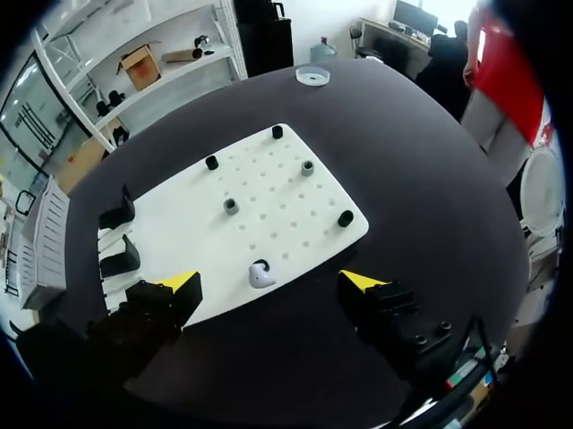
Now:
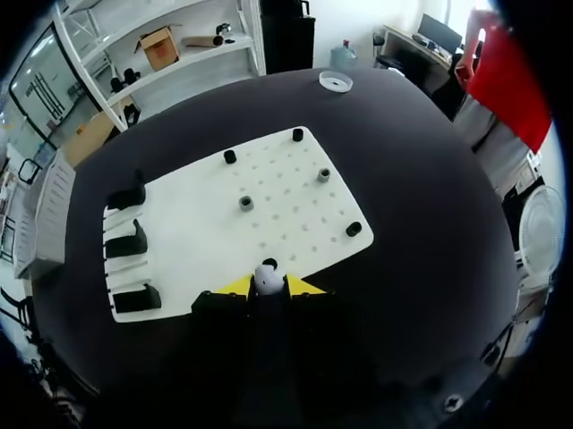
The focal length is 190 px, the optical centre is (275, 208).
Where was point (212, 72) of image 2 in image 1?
[195, 86]
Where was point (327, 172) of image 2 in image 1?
[310, 165]
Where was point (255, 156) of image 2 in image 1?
[237, 159]
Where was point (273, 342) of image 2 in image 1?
[275, 347]
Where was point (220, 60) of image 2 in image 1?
[201, 72]
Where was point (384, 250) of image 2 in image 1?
[381, 237]
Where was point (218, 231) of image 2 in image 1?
[207, 237]
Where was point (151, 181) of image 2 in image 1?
[139, 197]
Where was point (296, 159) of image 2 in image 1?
[278, 156]
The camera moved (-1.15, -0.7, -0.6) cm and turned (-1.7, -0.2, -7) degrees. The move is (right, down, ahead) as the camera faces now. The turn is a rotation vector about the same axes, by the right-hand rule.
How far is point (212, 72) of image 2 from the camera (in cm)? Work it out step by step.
Match in image 1: (195, 86)
Lens distortion: too large to triangulate
Depth ≈ 132.7 cm
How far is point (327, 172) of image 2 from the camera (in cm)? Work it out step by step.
Match in image 1: (310, 165)
Lens distortion: small
Corrected for the turn = (310, 165) rotated by (1.7, 0.2, 7) degrees = (316, 164)
Disparity in x = 316 − 327 = -11 px
Pixels from centre = 316 − 275 = 41 px
Depth = (focal length × move right − pixels from centre × move ahead) ÷ disparity = (190 × (-1.15) − 41 × (-0.6)) ÷ (-11) = (-218.5 − (-24.6)) ÷ (-11) = -193.9 ÷ (-11) = 17.6 cm
